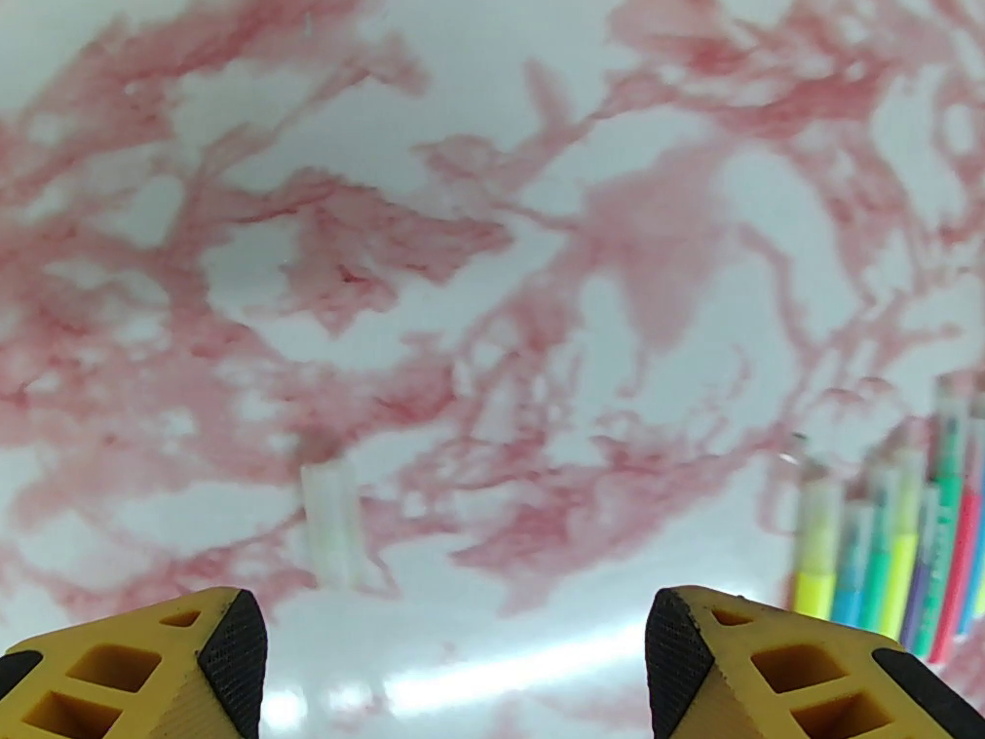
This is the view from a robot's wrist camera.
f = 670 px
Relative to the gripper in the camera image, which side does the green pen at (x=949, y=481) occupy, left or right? right
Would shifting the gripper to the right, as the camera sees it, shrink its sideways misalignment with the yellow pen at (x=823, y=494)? yes
